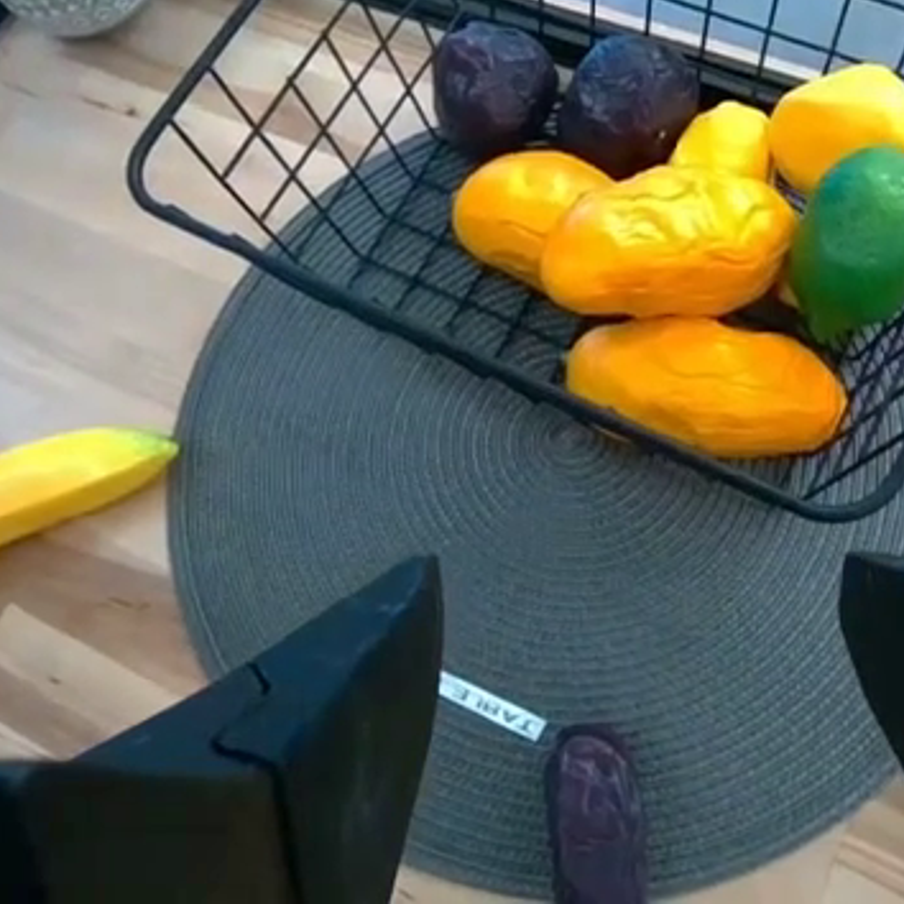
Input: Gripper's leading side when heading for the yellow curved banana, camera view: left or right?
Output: left
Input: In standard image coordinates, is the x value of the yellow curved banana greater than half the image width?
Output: no
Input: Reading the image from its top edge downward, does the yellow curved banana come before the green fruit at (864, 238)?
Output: no
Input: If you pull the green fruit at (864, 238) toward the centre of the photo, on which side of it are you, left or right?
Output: left
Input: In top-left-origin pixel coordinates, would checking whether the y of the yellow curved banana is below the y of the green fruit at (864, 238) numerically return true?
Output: no
